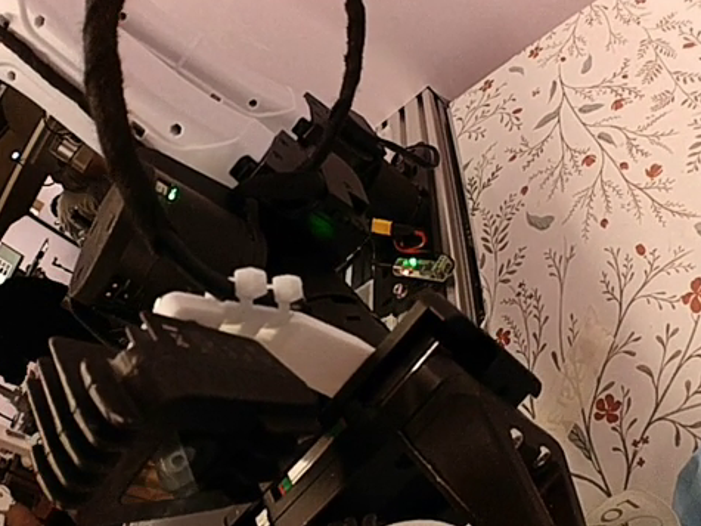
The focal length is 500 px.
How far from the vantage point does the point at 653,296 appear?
242mm

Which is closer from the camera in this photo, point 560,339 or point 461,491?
point 461,491

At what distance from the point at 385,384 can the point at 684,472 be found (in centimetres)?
11.9

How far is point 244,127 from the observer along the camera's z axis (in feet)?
0.78

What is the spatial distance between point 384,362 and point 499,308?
21.4 cm

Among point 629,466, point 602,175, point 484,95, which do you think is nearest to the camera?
point 629,466

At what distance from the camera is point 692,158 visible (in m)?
0.26

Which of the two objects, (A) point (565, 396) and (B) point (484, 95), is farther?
(B) point (484, 95)

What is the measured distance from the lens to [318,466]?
128 mm

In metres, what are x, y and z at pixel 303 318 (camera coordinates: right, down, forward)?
(-0.011, 0.013, 0.121)

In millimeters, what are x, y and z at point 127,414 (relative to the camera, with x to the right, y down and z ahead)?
(-31, 21, 64)

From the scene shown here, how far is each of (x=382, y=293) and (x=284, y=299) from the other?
29.7 centimetres

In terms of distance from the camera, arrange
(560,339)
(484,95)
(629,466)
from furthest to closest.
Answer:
(484,95)
(560,339)
(629,466)

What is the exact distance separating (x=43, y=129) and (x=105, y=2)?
2.642ft

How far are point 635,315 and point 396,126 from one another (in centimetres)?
41.9

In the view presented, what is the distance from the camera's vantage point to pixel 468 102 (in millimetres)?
503

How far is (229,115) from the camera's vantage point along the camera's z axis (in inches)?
9.30

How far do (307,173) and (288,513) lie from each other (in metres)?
0.15

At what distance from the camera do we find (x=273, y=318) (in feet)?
0.37

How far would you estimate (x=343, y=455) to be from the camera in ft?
0.41

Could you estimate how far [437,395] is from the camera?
0.12 m

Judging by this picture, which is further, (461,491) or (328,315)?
(328,315)

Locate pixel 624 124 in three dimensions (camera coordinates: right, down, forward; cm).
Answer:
(19.9, -10.2, 32.0)
